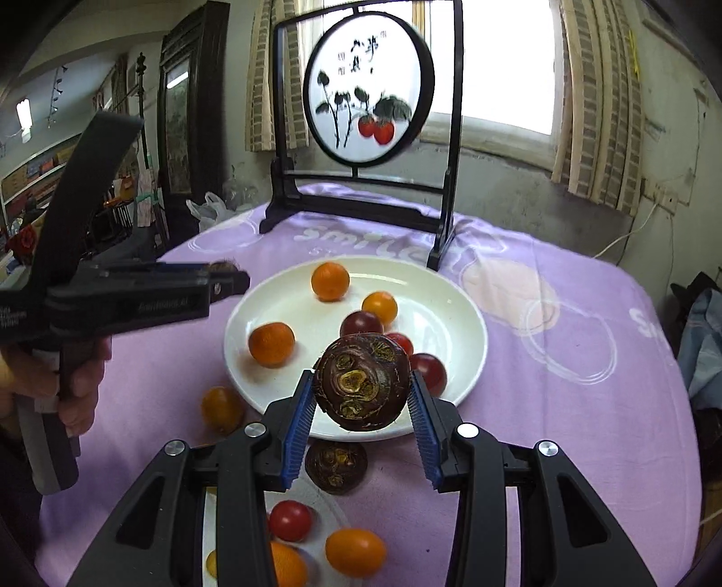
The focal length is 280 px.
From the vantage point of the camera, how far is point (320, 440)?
18.0cm

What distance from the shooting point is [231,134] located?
122.5 cm

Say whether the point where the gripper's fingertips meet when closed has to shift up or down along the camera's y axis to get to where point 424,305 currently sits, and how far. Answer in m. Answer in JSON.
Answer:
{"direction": "up", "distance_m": 0.039}

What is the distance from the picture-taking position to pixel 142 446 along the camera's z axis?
0.170 meters

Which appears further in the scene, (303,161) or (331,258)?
(303,161)

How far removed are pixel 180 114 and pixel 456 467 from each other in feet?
5.977

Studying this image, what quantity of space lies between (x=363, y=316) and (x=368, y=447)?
0.371 ft

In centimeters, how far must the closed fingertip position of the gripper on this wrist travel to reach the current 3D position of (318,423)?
9.5

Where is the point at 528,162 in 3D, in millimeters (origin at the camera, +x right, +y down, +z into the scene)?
(583, -510, 752)

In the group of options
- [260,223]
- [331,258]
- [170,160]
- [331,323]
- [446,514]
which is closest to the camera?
[446,514]

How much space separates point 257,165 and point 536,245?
4.522ft

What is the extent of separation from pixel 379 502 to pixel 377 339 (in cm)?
13.0

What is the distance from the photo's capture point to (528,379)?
23.8 centimetres

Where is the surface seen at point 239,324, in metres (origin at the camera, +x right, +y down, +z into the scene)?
(-0.126, 0.018, 0.267)

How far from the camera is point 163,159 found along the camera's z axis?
1.267 metres

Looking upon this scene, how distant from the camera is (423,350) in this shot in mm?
266

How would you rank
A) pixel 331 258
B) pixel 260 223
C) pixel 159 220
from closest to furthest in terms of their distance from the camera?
1. pixel 331 258
2. pixel 260 223
3. pixel 159 220

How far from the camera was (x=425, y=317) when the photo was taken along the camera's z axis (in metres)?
0.304

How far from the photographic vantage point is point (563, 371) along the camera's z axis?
0.236 metres

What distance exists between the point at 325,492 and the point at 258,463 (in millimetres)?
134

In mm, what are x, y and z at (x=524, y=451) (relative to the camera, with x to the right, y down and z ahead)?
(51, 45, 68)

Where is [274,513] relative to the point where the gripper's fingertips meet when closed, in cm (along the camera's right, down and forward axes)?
(-5.7, 9.4, 0.5)

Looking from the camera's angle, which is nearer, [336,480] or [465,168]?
[336,480]

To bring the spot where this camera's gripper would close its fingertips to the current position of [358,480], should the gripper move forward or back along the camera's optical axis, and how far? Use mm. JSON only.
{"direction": "forward", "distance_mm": 37}

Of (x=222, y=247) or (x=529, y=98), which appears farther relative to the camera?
(x=529, y=98)

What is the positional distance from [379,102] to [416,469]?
458mm

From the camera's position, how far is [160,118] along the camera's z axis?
109.8cm
